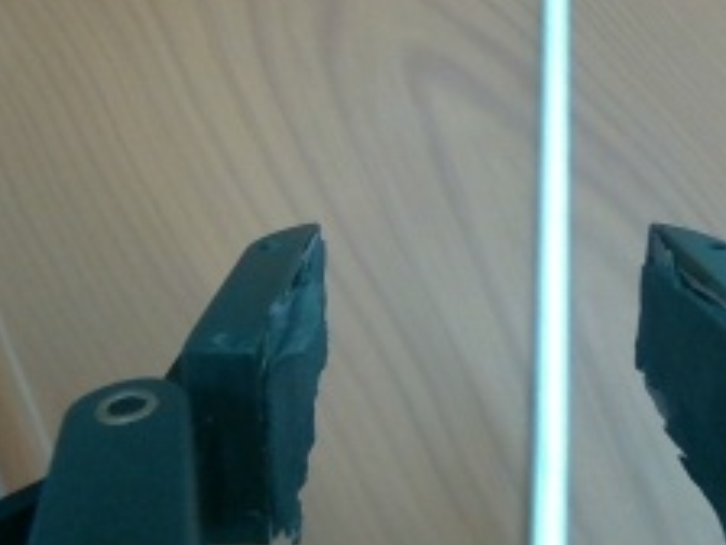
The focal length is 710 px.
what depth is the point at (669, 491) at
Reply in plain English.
The z-distance from the camera to the point at (669, 491) is 159 mm.

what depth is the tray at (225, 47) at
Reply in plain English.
The z-distance from the camera to the tray at (225, 47) is 205 mm.

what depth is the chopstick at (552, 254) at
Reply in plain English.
The z-distance from the camera to the chopstick at (552, 254) is 178 mm.

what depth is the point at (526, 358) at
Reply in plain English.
The z-distance from the camera to the point at (526, 358) is 170 mm.

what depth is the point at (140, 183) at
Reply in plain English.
The z-distance from the camera to the point at (140, 183) is 194 mm.

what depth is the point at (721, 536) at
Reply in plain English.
The z-distance from the camera to the point at (721, 536) is 155 mm.

